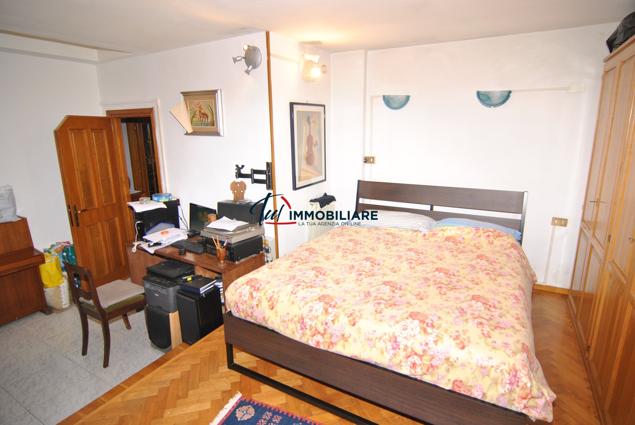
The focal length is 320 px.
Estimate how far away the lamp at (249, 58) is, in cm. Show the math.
Endpoints: (260, 52), (244, 71)
Actual size ≈ 22.4 cm
Size in the image = √((260 - 244)² + (71 - 52)²) = 25 px
Depth = focal length · actual size / size in the image = 320 · 22.4 / 25 = 286.7 cm
